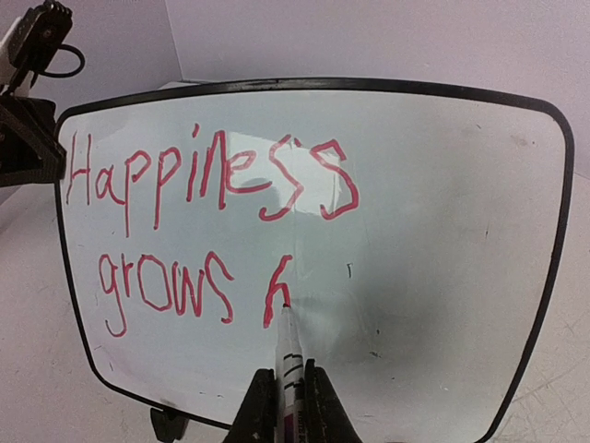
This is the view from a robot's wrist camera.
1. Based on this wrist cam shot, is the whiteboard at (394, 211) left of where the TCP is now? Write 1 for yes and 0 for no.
0
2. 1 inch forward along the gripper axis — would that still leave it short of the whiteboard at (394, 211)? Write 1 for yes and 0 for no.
1
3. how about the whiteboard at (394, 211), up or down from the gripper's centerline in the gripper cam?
up
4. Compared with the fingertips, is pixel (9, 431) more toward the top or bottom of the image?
bottom
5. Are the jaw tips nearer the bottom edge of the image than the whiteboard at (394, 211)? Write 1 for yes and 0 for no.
1
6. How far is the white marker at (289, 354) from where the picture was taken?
3.9 inches
